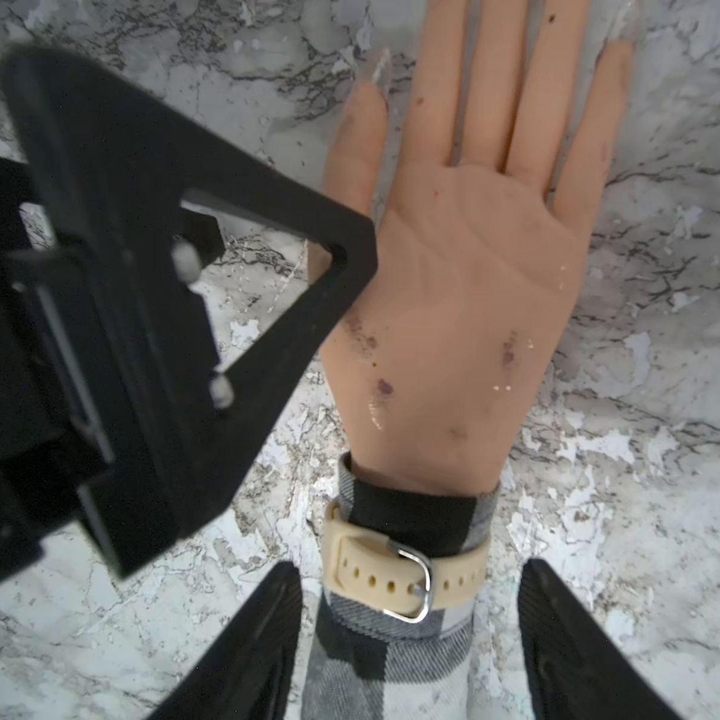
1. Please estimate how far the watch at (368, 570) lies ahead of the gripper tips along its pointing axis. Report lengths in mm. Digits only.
17
